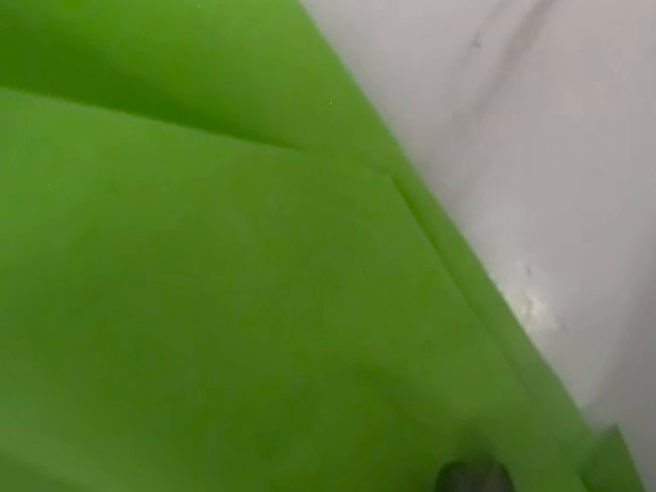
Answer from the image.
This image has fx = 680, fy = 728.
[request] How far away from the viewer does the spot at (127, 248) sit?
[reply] The distance between the lens and the spot at (127, 248) is 82mm.
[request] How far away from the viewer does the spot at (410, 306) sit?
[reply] The distance between the lens and the spot at (410, 306) is 89mm.
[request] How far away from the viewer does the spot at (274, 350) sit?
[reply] The distance between the lens and the spot at (274, 350) is 88mm.
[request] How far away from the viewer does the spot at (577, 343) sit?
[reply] The distance between the lens and the spot at (577, 343) is 96mm.
